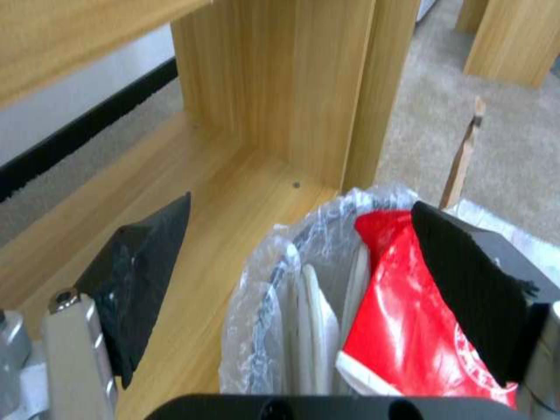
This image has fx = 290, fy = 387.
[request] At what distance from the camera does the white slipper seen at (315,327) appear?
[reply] Somewhere near 7.4 in.
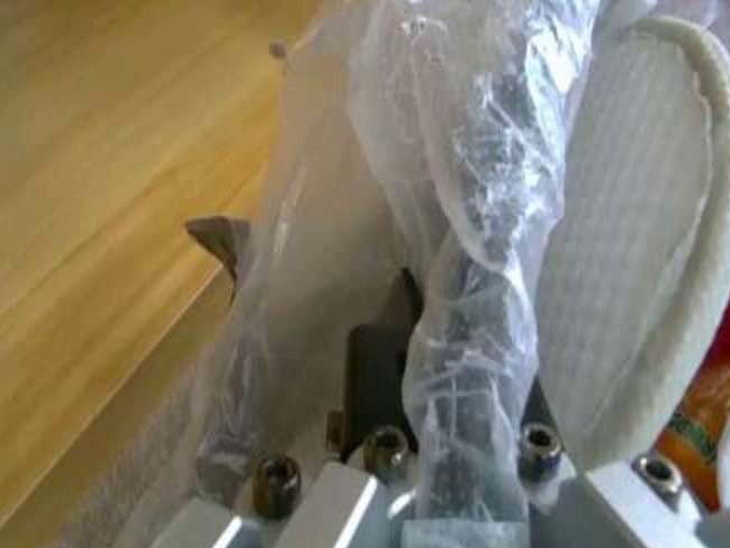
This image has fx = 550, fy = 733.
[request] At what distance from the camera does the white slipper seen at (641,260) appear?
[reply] Somewhere near 5.3 in.
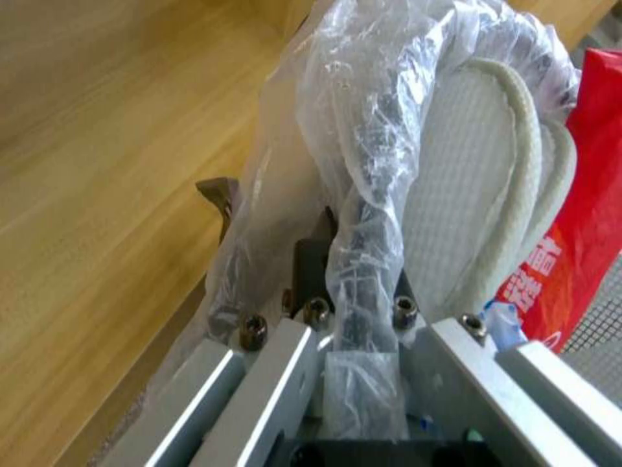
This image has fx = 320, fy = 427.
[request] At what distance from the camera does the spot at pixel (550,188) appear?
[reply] Somewhere near 5.7 in.
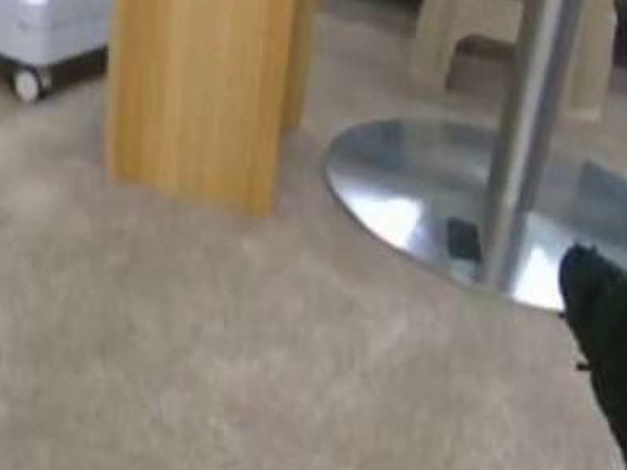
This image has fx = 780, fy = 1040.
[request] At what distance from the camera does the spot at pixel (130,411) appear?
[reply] Somewhere near 26.4 in.
